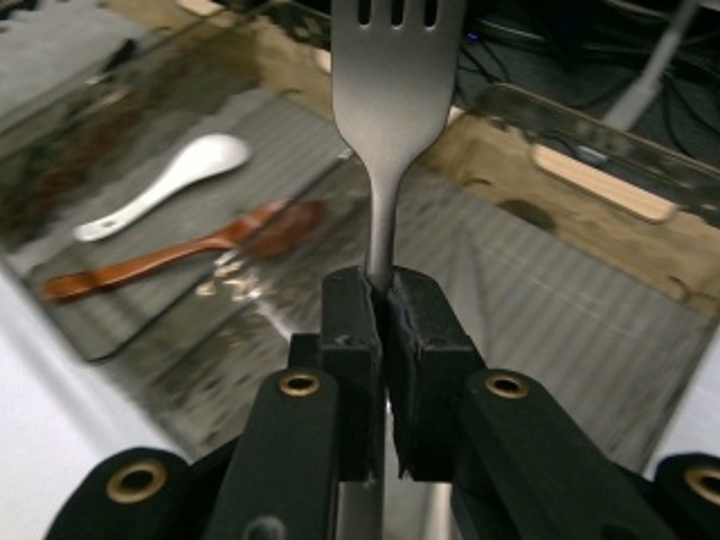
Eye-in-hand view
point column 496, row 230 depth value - 323 mm
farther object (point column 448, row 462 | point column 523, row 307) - point column 523, row 307
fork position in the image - column 390, row 77
